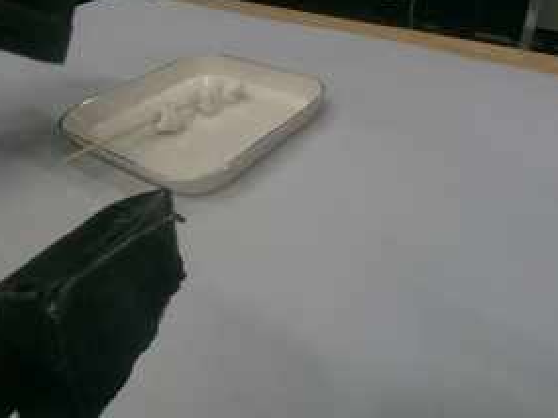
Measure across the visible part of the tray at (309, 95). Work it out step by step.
True size ≈ 15.5 cm
Edges: (112, 162), (306, 76)
Size in the image = √((306 − 112)² + (162 − 76)²) = 212 px
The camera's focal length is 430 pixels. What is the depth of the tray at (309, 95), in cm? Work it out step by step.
Distance = focal length × true size ÷ size in the image = 430 × 15.5 ÷ 212 = 31.4 cm
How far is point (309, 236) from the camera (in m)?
0.228
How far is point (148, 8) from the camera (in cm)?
56.8
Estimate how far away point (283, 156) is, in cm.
28.8
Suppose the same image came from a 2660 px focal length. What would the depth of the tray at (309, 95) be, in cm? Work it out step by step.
Distance = focal length × true size ÷ size in the image = 2660 × 15.5 ÷ 212 = 194.5 cm
